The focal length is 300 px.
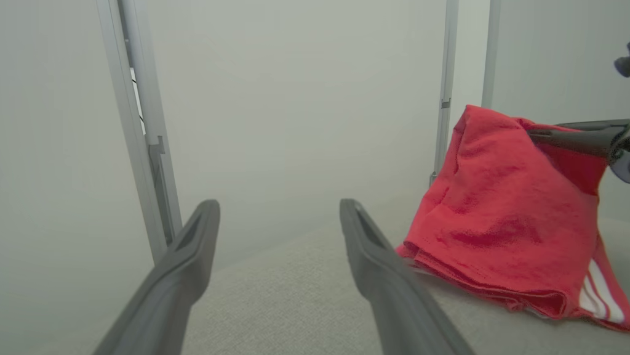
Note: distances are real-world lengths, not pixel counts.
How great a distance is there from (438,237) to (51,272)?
0.583 m

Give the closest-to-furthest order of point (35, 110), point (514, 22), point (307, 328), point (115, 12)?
point (307, 328), point (35, 110), point (115, 12), point (514, 22)

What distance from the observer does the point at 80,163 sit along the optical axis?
457 millimetres

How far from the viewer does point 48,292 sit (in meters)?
0.450

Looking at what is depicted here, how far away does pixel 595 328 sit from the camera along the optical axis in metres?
0.251

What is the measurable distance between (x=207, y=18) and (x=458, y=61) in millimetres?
877

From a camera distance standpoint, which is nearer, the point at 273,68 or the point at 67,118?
the point at 67,118

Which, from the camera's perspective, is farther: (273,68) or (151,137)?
(273,68)

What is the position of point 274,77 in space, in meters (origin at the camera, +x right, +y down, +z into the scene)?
(-0.093, -0.223, 0.681)

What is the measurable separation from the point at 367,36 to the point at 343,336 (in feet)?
2.612

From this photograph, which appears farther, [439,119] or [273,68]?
[439,119]

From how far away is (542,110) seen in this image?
0.939 m

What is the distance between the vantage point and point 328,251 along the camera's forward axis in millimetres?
400

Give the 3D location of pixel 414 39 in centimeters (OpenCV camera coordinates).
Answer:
(30.6, -42.8, 97.8)

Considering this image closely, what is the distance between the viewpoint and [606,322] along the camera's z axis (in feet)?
0.824

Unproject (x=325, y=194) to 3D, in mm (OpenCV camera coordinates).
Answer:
(28, 47, 853)

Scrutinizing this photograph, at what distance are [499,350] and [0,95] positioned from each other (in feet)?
2.135

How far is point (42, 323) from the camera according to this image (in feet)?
1.469

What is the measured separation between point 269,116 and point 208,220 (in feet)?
2.047

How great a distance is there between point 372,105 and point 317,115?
0.694ft

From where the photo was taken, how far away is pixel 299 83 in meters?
0.729

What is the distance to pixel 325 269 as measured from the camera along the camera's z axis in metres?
0.351

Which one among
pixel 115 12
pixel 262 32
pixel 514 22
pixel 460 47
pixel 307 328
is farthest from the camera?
pixel 460 47
